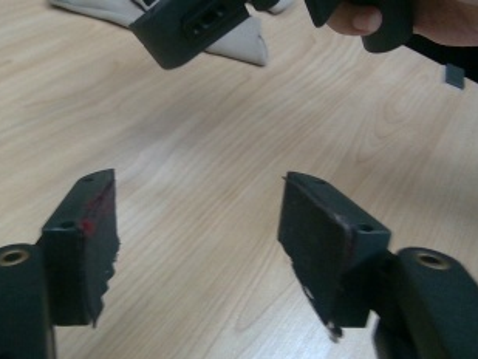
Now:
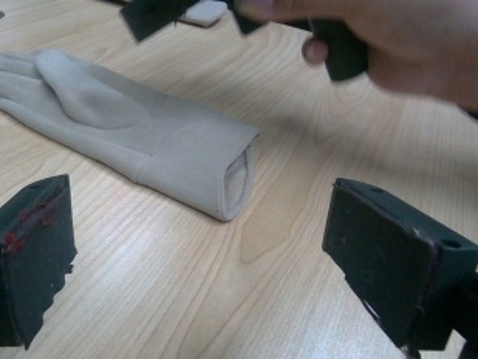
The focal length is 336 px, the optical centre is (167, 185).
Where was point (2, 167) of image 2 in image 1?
[106, 155]
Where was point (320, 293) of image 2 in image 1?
hidden
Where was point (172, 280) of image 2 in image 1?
[235, 268]
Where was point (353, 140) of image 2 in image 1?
[389, 163]
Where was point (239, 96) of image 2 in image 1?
[298, 104]
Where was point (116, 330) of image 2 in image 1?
[198, 298]
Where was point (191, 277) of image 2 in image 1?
[249, 268]
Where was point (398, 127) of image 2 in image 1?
[431, 155]
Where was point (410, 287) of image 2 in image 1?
on the gripper
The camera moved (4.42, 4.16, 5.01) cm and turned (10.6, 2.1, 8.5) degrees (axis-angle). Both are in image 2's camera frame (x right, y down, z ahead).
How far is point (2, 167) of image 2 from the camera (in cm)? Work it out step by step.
Match in image 1: (106, 155)
Lens distortion: small
With the camera's turn undone = (106, 155) rotated by (-10.6, -2.1, -8.5) degrees = (94, 228)
Shift in x = 94 − 2 = 92 px
Pixels from centre = 94 − 167 = -73 px
Depth = (focal length × move right − pixels from centre × move ahead) / shift = (336 × 4.42 − (-73) × 5.01) / 92 = (1485.12 − (-365.73)) / 92 = 1850.85 / 92 = 20.1 cm
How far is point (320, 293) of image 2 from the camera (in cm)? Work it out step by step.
Match in image 1: hidden, so can't triangulate
Estimated depth ≈ 15.3 cm
